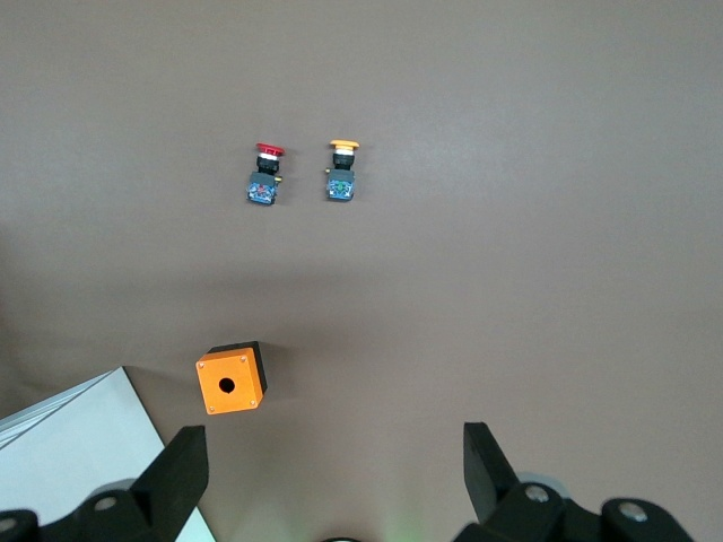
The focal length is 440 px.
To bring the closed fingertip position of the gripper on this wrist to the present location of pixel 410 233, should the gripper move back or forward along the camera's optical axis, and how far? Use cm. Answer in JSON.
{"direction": "forward", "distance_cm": 45.6}

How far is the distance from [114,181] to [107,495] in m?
0.61

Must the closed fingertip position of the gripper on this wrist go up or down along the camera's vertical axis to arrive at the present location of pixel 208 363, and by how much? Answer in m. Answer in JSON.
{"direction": "down", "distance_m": 0.062}

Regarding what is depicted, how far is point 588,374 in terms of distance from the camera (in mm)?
653

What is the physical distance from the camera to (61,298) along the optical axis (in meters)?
0.64

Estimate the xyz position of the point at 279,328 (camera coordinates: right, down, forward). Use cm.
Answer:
(-12.5, 8.1, 64.5)

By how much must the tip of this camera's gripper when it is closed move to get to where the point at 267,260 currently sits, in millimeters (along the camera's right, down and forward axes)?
(-128, -78, 464)

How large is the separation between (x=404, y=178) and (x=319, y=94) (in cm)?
16.3

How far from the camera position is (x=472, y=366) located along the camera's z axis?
65.2 cm

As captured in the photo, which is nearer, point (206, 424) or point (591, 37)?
point (591, 37)

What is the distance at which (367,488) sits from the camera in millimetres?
688

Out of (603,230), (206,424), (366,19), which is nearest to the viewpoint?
(366,19)

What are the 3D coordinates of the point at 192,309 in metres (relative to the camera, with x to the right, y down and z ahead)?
(-0.252, 0.055, 0.641)

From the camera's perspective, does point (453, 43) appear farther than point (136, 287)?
No

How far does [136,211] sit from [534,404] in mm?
652

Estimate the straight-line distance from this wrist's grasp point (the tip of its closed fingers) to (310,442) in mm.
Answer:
554

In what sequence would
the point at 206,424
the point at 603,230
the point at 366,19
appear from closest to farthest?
the point at 366,19 < the point at 603,230 < the point at 206,424

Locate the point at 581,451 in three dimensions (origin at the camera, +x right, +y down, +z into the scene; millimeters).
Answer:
(337, 277, 674)

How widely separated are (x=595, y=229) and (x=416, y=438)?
1.335ft

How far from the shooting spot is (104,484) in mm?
524

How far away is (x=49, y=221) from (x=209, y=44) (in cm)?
34.0

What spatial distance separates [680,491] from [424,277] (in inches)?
21.14

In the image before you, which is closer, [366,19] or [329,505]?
[366,19]

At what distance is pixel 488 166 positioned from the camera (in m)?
0.60

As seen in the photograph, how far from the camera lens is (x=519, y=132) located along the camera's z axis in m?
0.60

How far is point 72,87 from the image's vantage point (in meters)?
0.59

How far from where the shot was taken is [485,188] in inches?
23.98
